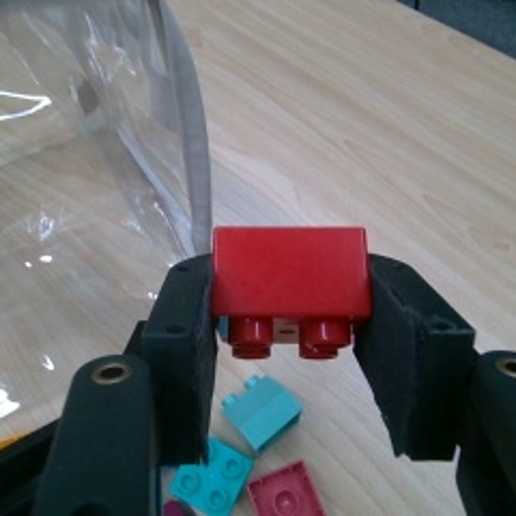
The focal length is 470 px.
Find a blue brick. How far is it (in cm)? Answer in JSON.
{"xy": [263, 411], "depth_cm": 23.4}
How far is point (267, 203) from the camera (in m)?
0.336
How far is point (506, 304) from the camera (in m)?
0.291
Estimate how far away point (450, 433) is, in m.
0.076
